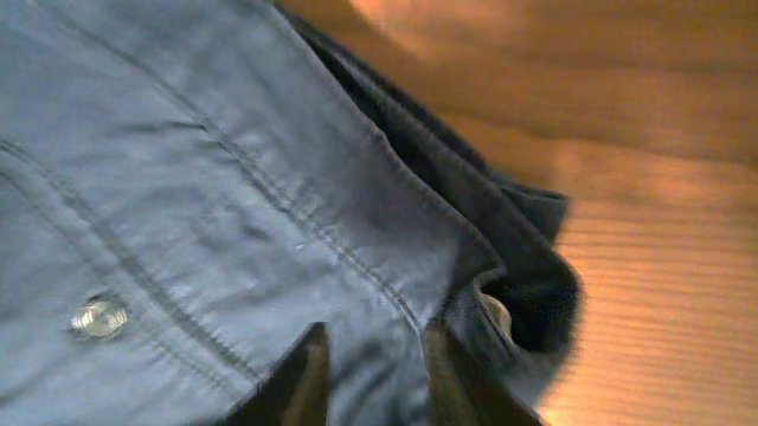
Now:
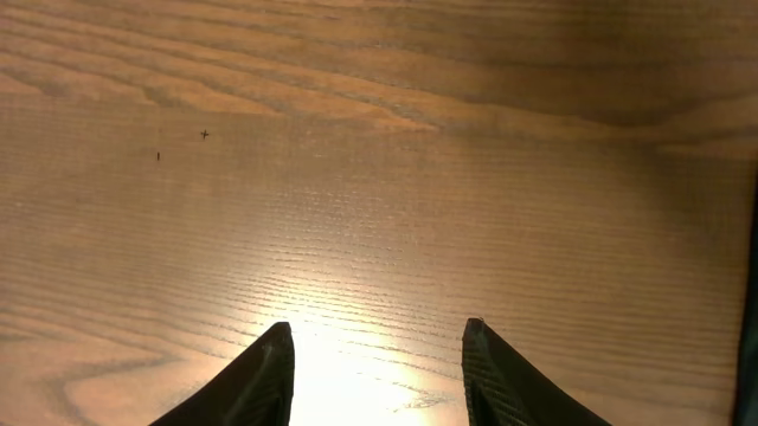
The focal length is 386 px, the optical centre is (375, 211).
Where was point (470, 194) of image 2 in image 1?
hidden
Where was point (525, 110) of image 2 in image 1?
[637, 150]
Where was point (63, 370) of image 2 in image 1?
out of view
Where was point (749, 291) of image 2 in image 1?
out of view
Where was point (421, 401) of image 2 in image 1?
out of view
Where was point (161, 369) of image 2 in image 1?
out of view
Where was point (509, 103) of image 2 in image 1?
[611, 137]
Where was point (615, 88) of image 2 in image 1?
out of view
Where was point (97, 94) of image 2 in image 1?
out of view
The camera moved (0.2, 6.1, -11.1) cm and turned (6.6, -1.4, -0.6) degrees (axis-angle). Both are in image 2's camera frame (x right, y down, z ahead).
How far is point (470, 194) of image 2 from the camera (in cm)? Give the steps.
Match in image 1: hidden, so can't triangulate
Estimated depth ≈ 25.6 cm
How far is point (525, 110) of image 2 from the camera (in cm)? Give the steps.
Match in image 1: (637, 150)
Lens distortion: small
Without the rotation = (637, 150) rotated by (-6.6, 1.4, 0.6) degrees = (648, 197)
Disparity in x = 648 − 525 = 123 px
Pixels from centre = 648 − 375 = 273 px
Depth = (focal length × move right − pixels from centre × move ahead) / disparity = (386 × 0.2 − 273 × (-11.1)) / 123 = (77.2 − (-3030.3)) / 123 = 3107.5 / 123 = 25.3 cm
